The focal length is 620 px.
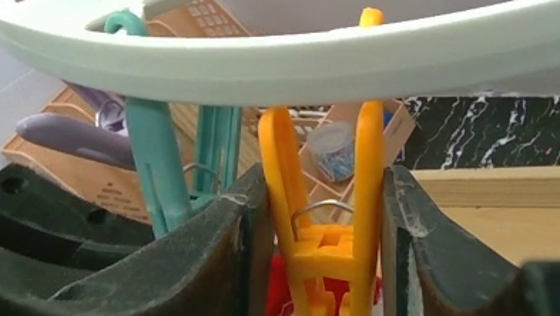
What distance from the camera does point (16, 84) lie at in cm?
81.2

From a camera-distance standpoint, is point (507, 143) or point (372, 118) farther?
point (507, 143)

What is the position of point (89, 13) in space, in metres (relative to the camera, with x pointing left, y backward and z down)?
(0.044, -0.148, -0.034)

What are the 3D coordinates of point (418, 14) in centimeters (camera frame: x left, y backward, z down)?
(-17.8, -76.6, -18.3)

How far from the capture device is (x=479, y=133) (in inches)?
29.62

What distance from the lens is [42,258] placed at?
214 millimetres

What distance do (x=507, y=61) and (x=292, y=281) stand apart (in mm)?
68

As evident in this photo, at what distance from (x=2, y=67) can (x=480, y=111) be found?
60.4 cm

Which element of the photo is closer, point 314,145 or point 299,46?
point 299,46

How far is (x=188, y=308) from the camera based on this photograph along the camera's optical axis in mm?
70

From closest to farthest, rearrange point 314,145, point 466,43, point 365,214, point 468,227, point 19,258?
point 466,43, point 365,214, point 19,258, point 468,227, point 314,145

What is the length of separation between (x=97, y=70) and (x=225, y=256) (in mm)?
67

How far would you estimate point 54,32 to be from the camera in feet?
0.465

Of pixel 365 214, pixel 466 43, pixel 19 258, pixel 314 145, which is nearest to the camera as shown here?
pixel 466 43

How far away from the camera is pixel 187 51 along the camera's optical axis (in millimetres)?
130

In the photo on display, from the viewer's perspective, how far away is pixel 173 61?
0.433ft

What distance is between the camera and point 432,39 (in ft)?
0.360

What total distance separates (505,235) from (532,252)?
0.037 metres

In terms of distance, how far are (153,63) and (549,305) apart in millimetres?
113

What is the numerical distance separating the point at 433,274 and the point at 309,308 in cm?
7.1

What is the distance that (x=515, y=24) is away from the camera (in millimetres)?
105

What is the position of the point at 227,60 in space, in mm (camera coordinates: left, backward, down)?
(10, -127, -20)

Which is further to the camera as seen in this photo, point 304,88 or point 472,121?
point 472,121
